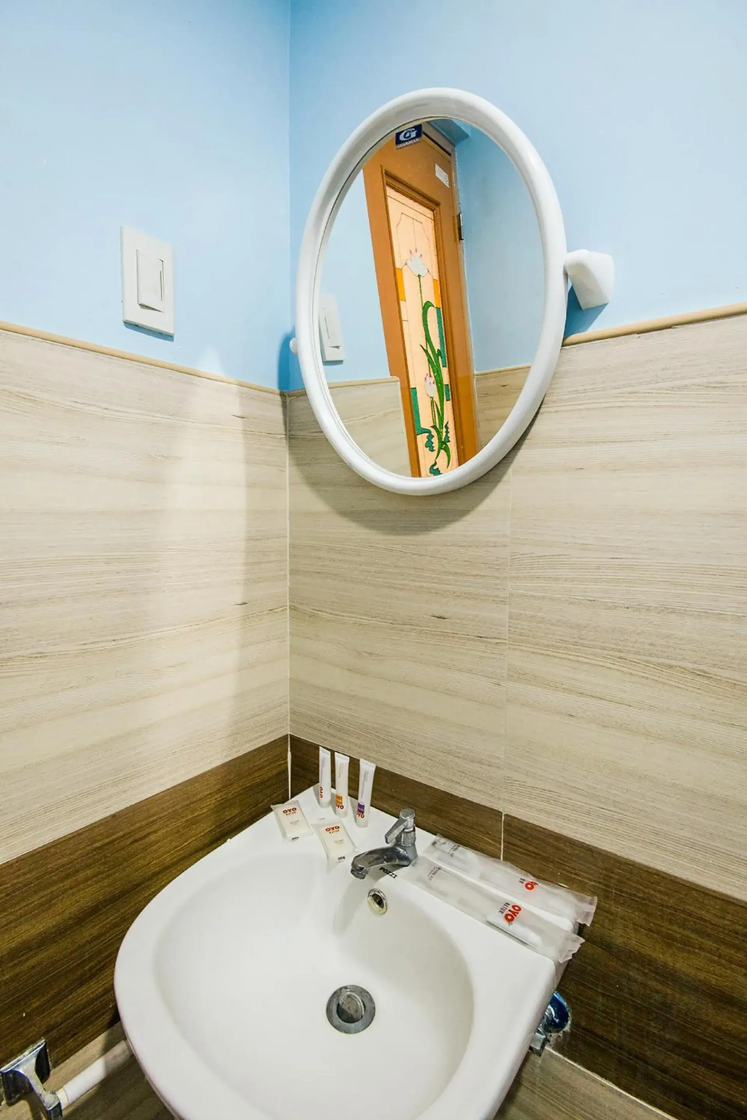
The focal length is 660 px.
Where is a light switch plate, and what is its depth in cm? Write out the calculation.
Pixel: (147, 281)
Opposite edges: (137, 230), (155, 329)
Size in the image = √((155 − 137)² + (329 − 230)²) = 101 px
Real size ≈ 11.0 cm
Depth = focal length × real size / size in the image = 660 × 11.0 / 101 = 71.9 cm
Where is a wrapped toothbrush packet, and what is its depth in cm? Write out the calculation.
Pixel: (504, 897)
Opposite edges: (419, 859), (583, 940)
Size in the image = √((583 − 419)² + (940 − 859)²) = 183 px
Real size ≈ 18.9 cm
Depth = focal length × real size / size in the image = 660 × 18.9 / 183 = 68.2 cm
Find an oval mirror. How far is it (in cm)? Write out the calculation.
Pixel: (430, 291)
Opposite edges: (413, 493), (447, 90)
Size in the image = √((447 − 413)² + (493 − 90)²) = 404 px
Real size ≈ 45.0 cm
Depth = focal length × real size / size in the image = 660 × 45.0 / 404 = 73.5 cm
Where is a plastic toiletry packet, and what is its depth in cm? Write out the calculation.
Pixel: (496, 910)
Opposite edges: (413, 867), (575, 950)
Size in the image = √((575 − 413)² + (950 − 867)²) = 182 px
Real size ≈ 18.3 cm
Depth = focal length × real size / size in the image = 660 × 18.3 / 182 = 66.4 cm
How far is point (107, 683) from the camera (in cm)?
71.1
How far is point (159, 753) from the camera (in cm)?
76.4
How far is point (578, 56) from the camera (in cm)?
64.7
